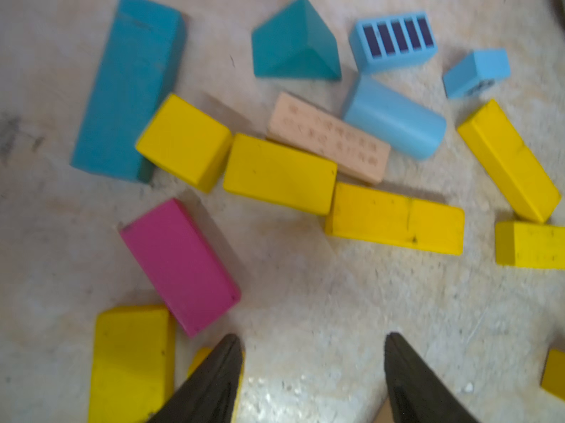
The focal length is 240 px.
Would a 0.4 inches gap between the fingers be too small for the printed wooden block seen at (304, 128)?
yes
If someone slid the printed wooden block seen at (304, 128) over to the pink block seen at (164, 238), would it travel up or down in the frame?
down
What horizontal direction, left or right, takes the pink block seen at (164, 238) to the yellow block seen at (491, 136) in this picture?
right
